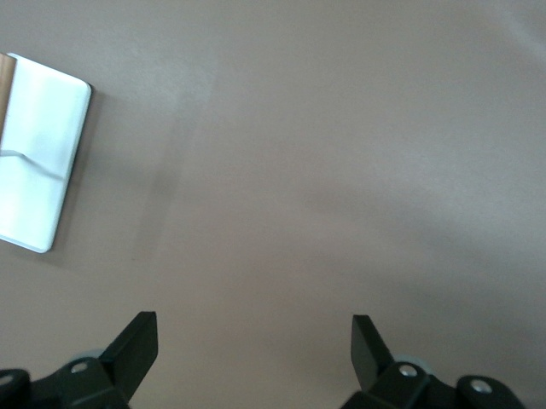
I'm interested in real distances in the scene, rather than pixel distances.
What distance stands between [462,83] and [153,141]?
39.1 centimetres

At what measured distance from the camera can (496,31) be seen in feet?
1.273

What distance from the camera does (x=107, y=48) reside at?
402mm

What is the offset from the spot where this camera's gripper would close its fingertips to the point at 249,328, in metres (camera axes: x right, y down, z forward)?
(-0.027, 0.108, 0.303)

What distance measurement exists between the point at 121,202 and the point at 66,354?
0.250 meters

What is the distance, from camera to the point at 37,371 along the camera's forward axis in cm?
49.0

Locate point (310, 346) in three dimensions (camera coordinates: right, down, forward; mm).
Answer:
(49, 197, 470)

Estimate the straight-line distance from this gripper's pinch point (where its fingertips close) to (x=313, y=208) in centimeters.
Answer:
28.2

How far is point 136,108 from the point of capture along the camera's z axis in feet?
1.363

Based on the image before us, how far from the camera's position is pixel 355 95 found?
406 mm

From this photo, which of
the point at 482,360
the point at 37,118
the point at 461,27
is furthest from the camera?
the point at 482,360

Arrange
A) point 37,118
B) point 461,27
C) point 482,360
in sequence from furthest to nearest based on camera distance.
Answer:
point 482,360 > point 37,118 > point 461,27

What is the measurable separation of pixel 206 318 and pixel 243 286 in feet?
0.239

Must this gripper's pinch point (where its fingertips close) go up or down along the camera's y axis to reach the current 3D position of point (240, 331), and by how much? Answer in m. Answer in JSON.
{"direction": "down", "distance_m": 0.113}

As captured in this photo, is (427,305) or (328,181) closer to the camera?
(328,181)

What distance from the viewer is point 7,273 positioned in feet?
1.519

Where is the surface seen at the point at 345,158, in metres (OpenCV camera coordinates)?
(0.089, -0.063, 0.420)

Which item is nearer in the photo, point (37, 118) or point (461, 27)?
point (461, 27)

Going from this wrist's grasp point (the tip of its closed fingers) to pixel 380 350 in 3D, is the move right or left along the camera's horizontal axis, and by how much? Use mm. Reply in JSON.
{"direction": "right", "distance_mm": 48}

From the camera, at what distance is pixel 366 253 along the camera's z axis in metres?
0.442

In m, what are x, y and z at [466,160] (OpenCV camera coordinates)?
(0.242, -0.060, 0.416)

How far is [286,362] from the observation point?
1.561 feet

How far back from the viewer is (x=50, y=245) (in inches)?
17.72

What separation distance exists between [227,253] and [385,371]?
0.356m

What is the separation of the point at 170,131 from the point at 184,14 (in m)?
0.140

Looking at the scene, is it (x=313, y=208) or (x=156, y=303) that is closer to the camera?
(x=313, y=208)

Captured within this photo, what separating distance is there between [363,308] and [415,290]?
7.3cm
